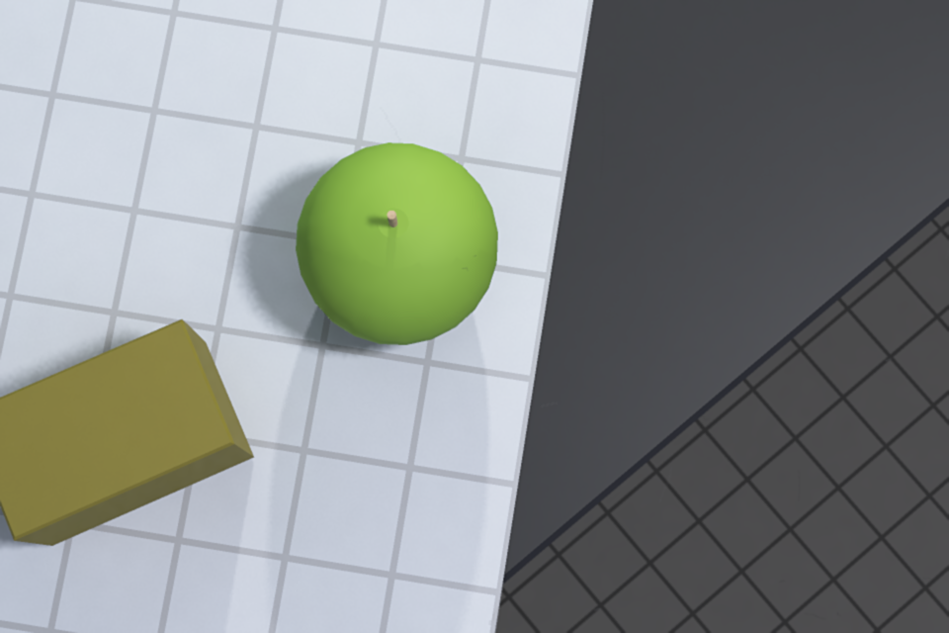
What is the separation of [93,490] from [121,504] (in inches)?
0.88

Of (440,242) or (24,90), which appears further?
(24,90)

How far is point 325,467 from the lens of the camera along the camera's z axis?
0.52 meters

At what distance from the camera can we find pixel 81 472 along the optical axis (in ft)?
1.54

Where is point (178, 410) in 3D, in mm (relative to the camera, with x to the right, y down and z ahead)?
(-84, 27, 472)

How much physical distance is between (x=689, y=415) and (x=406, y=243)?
0.363 ft

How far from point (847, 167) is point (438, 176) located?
0.459 feet

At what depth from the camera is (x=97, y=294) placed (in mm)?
524

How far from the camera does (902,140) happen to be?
533mm

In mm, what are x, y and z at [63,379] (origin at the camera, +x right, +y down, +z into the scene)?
(-117, 18, 473)

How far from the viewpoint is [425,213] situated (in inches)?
18.59

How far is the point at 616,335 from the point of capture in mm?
522

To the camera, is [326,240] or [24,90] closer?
[326,240]

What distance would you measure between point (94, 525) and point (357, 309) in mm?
109

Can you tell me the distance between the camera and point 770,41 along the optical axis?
53.8cm

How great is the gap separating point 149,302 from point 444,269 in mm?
106

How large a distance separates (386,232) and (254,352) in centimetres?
7.5

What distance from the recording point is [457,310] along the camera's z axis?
48.4 centimetres

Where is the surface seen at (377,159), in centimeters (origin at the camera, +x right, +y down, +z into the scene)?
(-2.8, -4.5, 48.1)

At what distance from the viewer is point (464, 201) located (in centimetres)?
47.9
